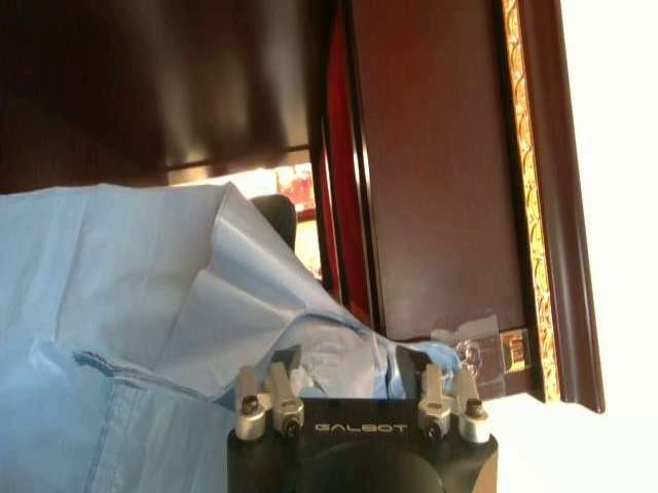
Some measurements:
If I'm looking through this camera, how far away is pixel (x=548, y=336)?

27.5 cm.

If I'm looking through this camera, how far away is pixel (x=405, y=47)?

28.6 cm.

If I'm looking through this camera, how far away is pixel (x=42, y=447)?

23.9 cm.

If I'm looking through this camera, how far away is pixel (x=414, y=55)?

28.6 cm.

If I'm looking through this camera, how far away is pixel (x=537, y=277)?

27.8 cm.

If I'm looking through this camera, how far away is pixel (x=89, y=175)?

80.4 cm.

